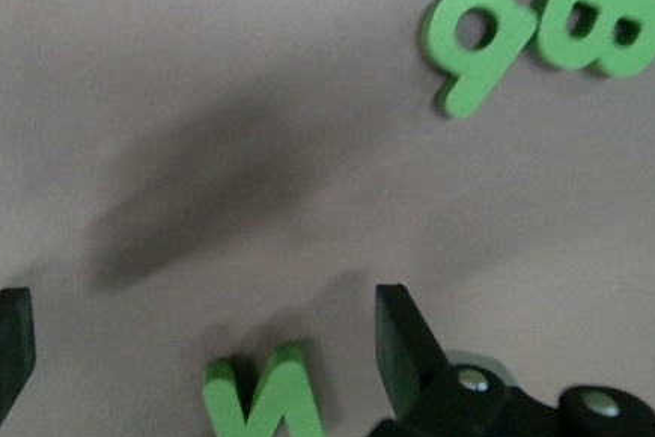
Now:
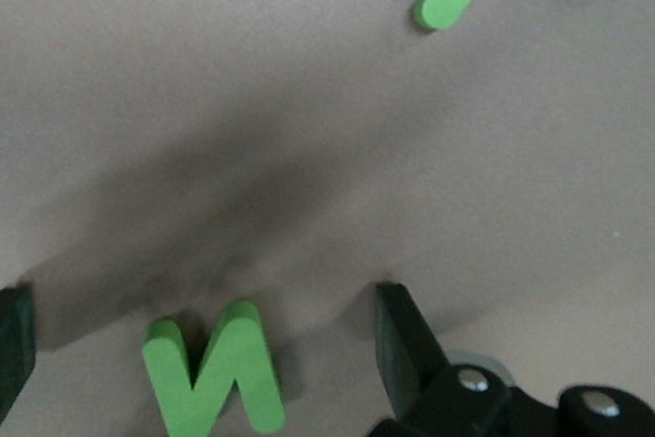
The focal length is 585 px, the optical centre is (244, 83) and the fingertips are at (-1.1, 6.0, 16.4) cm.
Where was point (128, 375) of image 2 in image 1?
[189, 411]
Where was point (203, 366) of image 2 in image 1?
[255, 403]
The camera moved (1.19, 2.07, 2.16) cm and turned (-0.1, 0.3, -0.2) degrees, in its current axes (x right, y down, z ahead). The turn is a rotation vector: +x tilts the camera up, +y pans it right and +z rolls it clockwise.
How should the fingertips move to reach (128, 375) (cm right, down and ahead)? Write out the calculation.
Match in image 1: (189, 411)
Lens distortion: small
With the camera's turn undone = (189, 411) rotated by (0.1, -0.3, 0.2) degrees = (185, 410)
Disparity in x = 185 - 128 = 57 px
Pixels from centre = 185 - 244 = -59 px
Depth = (focal length * move right - pixels from centre * move ahead) / disparity = (585 * 1.19 - (-59) * 2.16) / 57 = (696.15 - (-127.44)) / 57 = 823.59 / 57 = 14.4 cm
Right of the camera = (x - centre x) * depth / focal length = (128 - 244) * 14.4 / 585 = -2.9 cm
Down from the camera = (y - centre y) * depth / focal length = (375 - 83) * 14.4 / 585 = 7.2 cm
Offset = (right, down, depth) - fingertips = (-2.9, 7.2, 14.4) - (-1.1, 6.0, 16.4) = (-1.8, 1.2, -2.0) cm
Between the fingers? maybe
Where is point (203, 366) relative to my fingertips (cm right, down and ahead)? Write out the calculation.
Match in image 1: (255, 403)
Lens distortion: small
With the camera's turn undone = (255, 403) rotated by (0.1, -0.3, 0.2) degrees = (251, 402)
Disparity in x = 251 - 203 = 48 px
Pixels from centre = 251 - 244 = 7 px
Depth = (focal length * move right - pixels from centre * move ahead) / disparity = (585 * 1.19 - 7 * 2.16) / 48 = (696.15 - 15.12) / 48 = 681.03 / 48 = 14.2 cm
Right of the camera = (x - centre x) * depth / focal length = (203 - 244) * 14.2 / 585 = -1.0 cm
Down from the camera = (y - centre y) * depth / focal length = (366 - 83) * 14.2 / 585 = 6.9 cm
Offset = (right, down, depth) - fingertips = (-1.0, 6.9, 14.2) - (-1.1, 6.0, 16.4) = (0.1, 0.9, -2.2) cm
Between the fingers? yes
